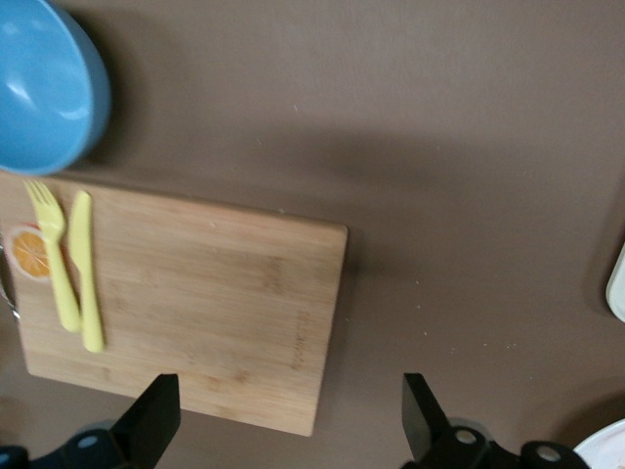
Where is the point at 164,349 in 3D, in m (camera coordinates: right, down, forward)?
(-0.155, 0.114, 0.388)

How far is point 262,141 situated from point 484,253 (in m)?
0.210

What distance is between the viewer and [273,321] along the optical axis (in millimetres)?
357

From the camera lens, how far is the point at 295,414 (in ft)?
1.293

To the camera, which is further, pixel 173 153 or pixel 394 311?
pixel 394 311

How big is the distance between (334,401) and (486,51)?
0.346 m

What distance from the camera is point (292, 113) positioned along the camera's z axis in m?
0.301

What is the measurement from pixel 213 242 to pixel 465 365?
263mm

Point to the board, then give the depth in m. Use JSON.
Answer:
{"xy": [196, 294], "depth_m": 0.358}

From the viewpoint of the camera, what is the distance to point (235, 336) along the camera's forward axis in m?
0.369

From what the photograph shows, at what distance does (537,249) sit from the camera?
0.312m

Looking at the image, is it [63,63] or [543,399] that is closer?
[63,63]

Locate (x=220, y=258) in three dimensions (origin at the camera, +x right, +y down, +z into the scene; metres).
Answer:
(-0.086, 0.018, 0.340)

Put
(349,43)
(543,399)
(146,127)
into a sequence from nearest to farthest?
(349,43), (146,127), (543,399)

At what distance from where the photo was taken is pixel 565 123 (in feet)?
0.909

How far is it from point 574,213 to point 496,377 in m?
0.168

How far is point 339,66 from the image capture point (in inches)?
11.21

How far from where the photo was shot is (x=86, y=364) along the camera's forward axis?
412 mm
